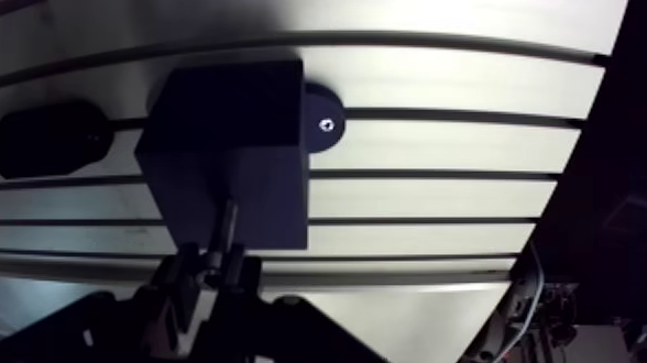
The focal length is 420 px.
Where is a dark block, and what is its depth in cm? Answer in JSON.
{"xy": [220, 151], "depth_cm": 18.0}
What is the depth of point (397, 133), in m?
0.251
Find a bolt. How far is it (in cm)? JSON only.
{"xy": [326, 123], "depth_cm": 23.4}
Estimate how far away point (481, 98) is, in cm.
22.3
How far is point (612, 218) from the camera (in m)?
1.698
